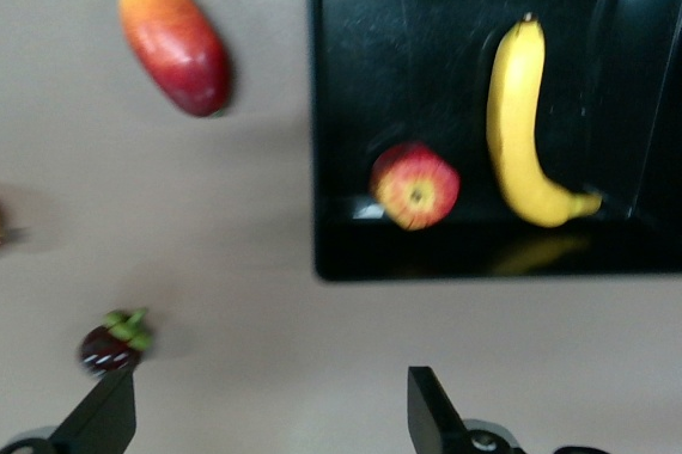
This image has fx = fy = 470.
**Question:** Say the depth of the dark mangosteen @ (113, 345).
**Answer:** ~45.3 centimetres

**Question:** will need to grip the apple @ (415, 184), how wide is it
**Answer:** ~7.5 centimetres

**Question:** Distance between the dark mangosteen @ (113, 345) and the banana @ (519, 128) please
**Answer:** ~42.5 centimetres

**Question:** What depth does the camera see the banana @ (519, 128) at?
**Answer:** ~38.5 centimetres

